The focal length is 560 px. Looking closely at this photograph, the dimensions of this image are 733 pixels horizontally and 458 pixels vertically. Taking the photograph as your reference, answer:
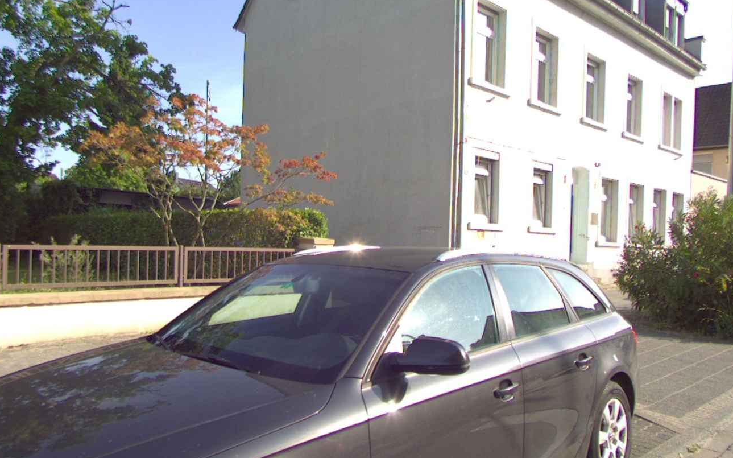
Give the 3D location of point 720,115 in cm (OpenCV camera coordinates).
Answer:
(1850, -576, 3259)

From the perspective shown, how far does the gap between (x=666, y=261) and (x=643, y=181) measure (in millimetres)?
9447

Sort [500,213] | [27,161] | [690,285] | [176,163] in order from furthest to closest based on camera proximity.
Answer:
[27,161]
[500,213]
[690,285]
[176,163]

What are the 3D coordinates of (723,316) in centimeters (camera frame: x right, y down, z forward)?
(563, 135, 977)

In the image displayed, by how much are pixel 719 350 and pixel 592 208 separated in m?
9.03

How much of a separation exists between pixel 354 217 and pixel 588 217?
7140 mm

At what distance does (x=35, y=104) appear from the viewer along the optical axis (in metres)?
15.7

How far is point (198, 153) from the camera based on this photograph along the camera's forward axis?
9061 millimetres

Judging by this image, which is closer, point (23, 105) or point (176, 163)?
point (176, 163)

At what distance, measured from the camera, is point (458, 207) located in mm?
12219

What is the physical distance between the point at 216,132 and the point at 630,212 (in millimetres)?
14570

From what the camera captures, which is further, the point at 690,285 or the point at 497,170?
the point at 497,170

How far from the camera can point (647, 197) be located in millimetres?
19683

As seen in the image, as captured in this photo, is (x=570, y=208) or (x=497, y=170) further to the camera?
(x=570, y=208)

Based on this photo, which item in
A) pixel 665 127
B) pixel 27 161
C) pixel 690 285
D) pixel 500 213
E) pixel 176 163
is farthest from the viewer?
pixel 665 127

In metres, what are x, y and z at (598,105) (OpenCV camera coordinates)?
(6.66, -3.44, 17.53)

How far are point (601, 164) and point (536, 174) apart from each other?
130 inches

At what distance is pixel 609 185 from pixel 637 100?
10.3ft

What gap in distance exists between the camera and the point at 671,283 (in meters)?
10.5

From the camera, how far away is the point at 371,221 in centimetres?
1361

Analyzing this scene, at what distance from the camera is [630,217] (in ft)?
61.4

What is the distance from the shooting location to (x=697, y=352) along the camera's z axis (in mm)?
7996

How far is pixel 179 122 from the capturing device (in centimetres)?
876
